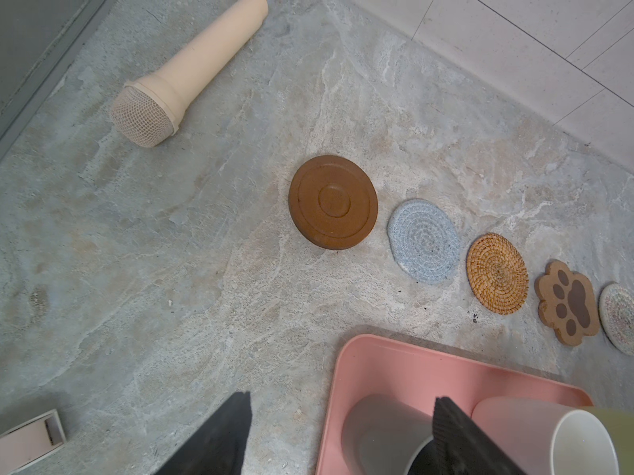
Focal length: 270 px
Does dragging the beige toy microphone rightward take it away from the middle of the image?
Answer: No.
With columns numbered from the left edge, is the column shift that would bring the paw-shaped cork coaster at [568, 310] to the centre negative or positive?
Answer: Negative.
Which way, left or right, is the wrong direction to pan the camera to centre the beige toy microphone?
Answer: Right.
